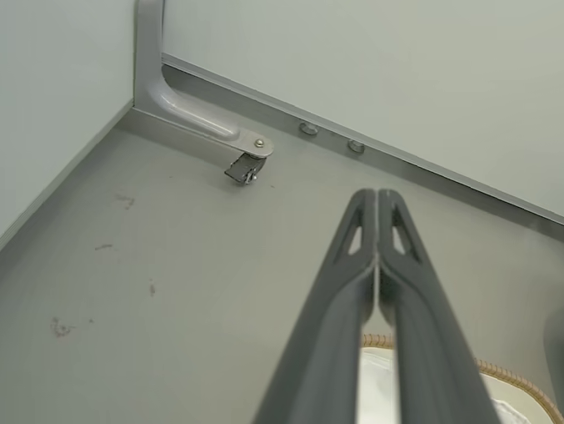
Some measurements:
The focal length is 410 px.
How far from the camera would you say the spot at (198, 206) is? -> approx. 64.9 cm
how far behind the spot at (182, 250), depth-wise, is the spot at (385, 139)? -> approx. 13.1 cm
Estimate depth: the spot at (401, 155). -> approx. 74.8 cm
